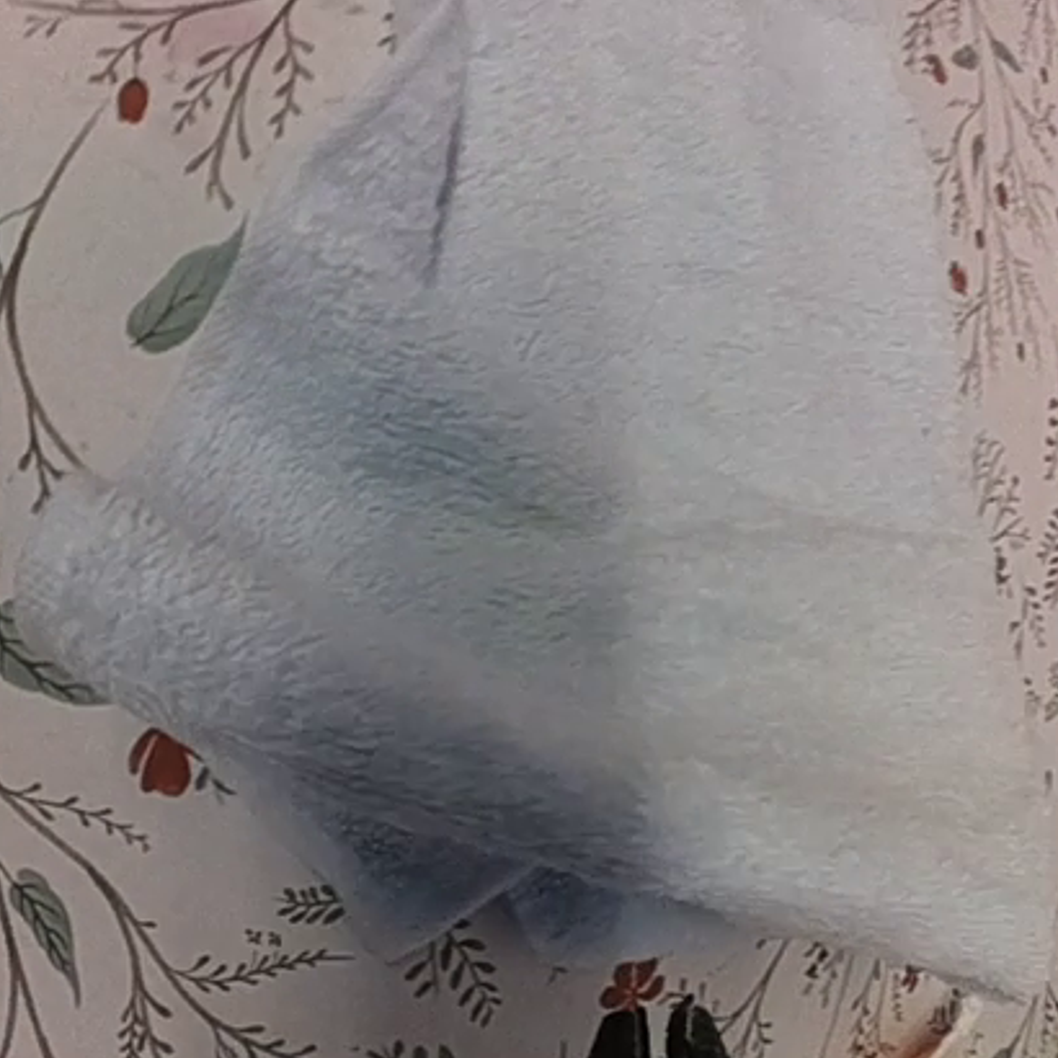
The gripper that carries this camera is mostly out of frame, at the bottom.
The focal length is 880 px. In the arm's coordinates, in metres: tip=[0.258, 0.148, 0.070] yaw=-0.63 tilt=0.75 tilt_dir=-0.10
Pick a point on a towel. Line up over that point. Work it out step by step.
Towel: at (543, 535)
Spot straight below the gripper: (418, 869)
Offset right in the picture ≈ 0.029 m
Offset up in the picture ≈ 0.057 m
Picture right, in the arm's axes = (cos(yaw), sin(yaw)) = (cos(-0.63), sin(-0.63)) = (0.808, -0.589)
Picture up, in the arm's axes = (-sin(yaw), cos(yaw)) = (0.589, 0.808)
Move = offset right × picture right + offset up × picture up = 0.029 × (0.808, -0.589) + 0.057 × (0.589, 0.808) = (0.057, 0.029) m
New position = tip + move = (0.258, 0.148) + (0.057, 0.029) = (0.315, 0.177) m
Length of the move = √(0.057² + 0.029²) = 0.064 m
Lined up before the move (within 0.02 m)? 0.064 ≥ 0.02, so no
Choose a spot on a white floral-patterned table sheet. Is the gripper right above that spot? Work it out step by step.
White floral-patterned table sheet: at (94, 1005)
Spot straight below the gripper: (418, 869)
Offset right in the picture ≈ -0.061 m
Offset up in the picture ≈ -0.015 m
Picture right, in the arm's axes = (cos(yaw), sin(yaw)) = (cos(-0.63), sin(-0.63)) = (0.808, -0.589)
Picture up, in the arm's axes = (-sin(yaw), cos(yaw)) = (0.589, 0.808)
Move = offset right × picture right + offset up × picture up = -0.061 × (0.808, -0.589) + (-0.015) × (0.589, 0.808) = (-0.058, 0.024) m
New position = tip + move = (0.258, 0.148) + (-0.058, 0.024) = (0.200, 0.172) m
Length of the move = √((-0.058)² + 0.024²) = 0.063 m
Lined up (within 0.02 m)? 0.063 ≥ 0.02, so no
